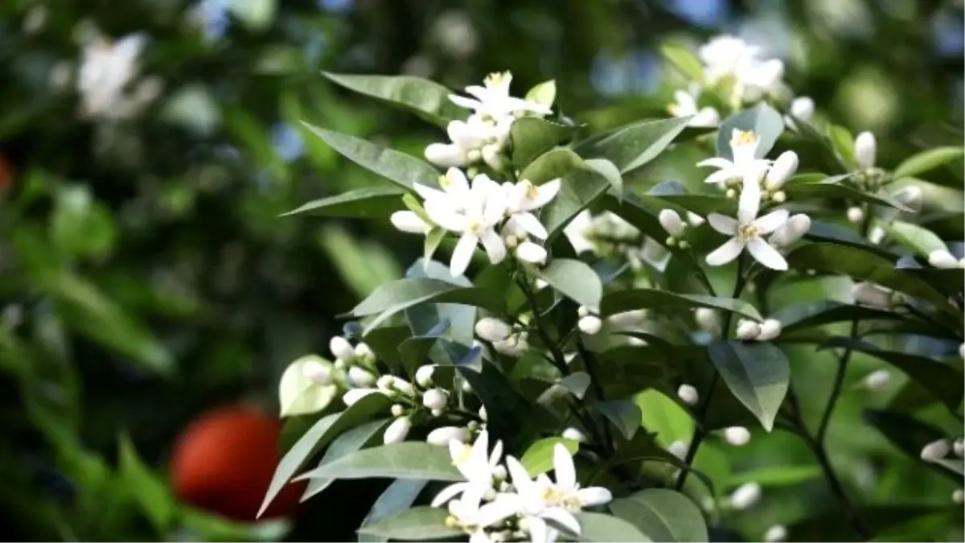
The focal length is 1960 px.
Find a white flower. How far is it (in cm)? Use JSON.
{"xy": [470, 220], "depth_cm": 67.6}
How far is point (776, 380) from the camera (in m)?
0.707
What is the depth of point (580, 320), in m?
0.717
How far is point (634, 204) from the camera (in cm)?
73.8
